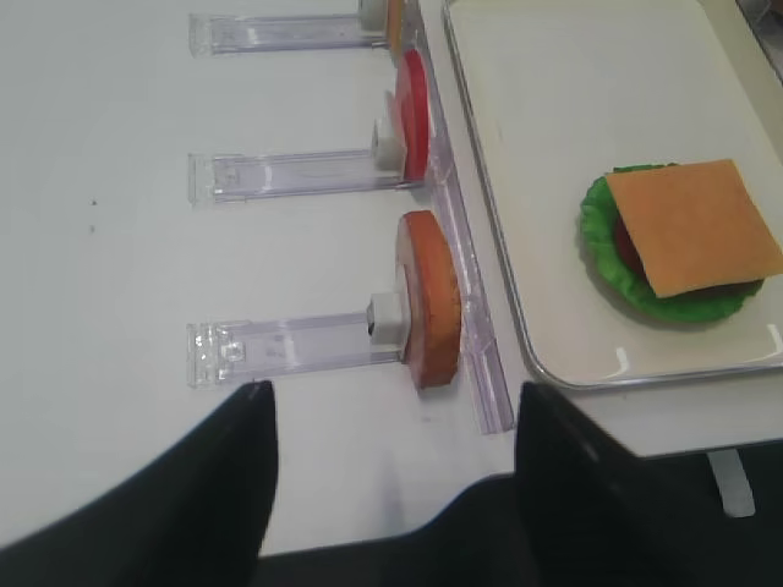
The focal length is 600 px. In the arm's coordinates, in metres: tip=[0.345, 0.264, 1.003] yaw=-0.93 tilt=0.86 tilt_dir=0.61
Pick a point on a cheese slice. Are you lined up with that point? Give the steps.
Cheese slice: at (700, 232)
Where the gripper would land if lowered vertically: (375, 520)
Gap right in the image ≈ 0.200 m
Gap up in the image ≈ 0.161 m
Image right, in the arm's axes = (cos(yaw), sin(yaw)) = (cos(-0.93), sin(-0.93)) = (0.598, -0.802)
Image up, in the arm's axes = (-sin(yaw), cos(yaw)) = (0.802, 0.598)
Move = gap right · image right + gap up · image up = 0.200 · (0.598, -0.802) + 0.161 · (0.802, 0.598) = (0.249, -0.064) m
New position = tip + move = (0.345, 0.264) + (0.249, -0.064) = (0.594, 0.200) m
Distance to move = √(0.249² + (-0.064)²) = 0.257 m
Lined up (within 0.02 m)? 0.257 ≥ 0.02, so no
